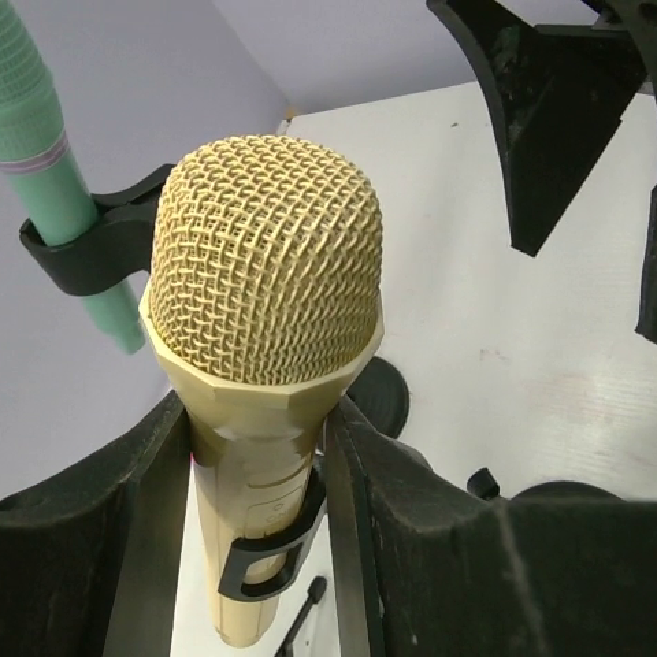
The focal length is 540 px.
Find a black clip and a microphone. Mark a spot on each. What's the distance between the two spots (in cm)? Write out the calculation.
Black clip: at (114, 249), depth ≈ 29.7 cm
Microphone: at (260, 304), depth ≈ 9.4 cm
Gap in the image plane ≈ 10.0 cm
Depth gap = 29.7 − 9.4 = 20.3 cm
Straight-line distance = √(gap in the image plane² + depth gap²) = √(10.0² + 20.3²) = 22.6 cm
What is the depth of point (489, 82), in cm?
21.5
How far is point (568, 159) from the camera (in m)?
0.23
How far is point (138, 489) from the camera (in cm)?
8.6
